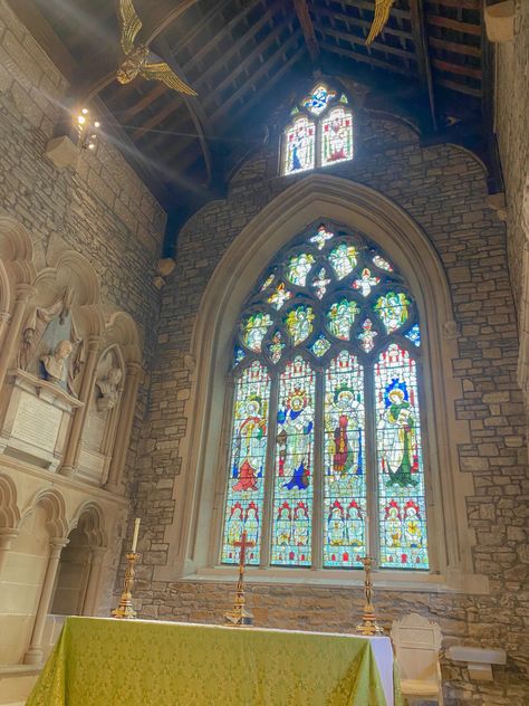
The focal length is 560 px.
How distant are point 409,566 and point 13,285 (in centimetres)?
473

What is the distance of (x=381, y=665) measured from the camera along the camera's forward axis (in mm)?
2963

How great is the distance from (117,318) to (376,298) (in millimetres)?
3233

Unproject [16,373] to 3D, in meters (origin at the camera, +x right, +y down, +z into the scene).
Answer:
(-2.27, 0.19, 5.12)

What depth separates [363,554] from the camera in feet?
19.1

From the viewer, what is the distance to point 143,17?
19.8 feet

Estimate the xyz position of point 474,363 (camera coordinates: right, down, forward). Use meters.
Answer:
(2.21, 0.11, 5.89)

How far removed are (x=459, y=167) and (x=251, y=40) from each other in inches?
136

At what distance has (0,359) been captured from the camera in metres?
5.03

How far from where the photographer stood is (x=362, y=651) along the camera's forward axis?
9.18ft

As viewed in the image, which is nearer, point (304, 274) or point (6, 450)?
point (6, 450)

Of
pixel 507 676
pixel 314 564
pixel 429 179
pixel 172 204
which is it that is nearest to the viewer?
pixel 507 676

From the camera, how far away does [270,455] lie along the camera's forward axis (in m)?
6.61

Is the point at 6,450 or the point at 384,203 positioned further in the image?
the point at 384,203

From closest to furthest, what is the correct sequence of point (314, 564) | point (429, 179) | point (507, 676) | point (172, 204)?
point (507, 676)
point (314, 564)
point (429, 179)
point (172, 204)

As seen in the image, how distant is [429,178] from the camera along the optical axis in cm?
712

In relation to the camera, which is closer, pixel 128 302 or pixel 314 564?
pixel 314 564

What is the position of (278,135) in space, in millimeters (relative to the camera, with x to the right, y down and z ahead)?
(210, -3264, 8430)

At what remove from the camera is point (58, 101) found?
6277 mm

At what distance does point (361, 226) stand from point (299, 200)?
0.93m

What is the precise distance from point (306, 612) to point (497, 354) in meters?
3.23

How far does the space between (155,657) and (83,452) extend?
11.2 feet

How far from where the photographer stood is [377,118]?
25.6 feet
